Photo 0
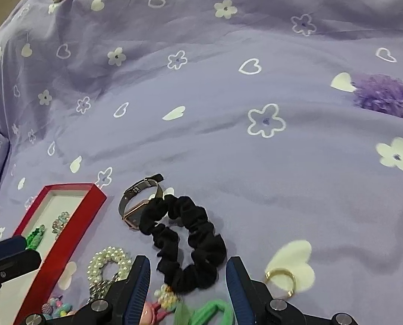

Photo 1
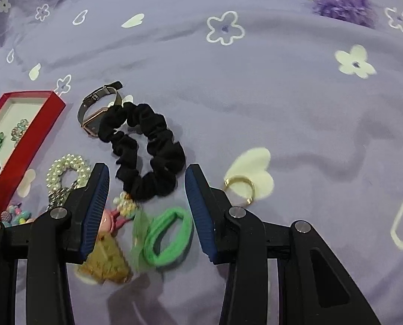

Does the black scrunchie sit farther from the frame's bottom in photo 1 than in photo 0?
yes
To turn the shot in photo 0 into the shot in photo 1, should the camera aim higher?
no
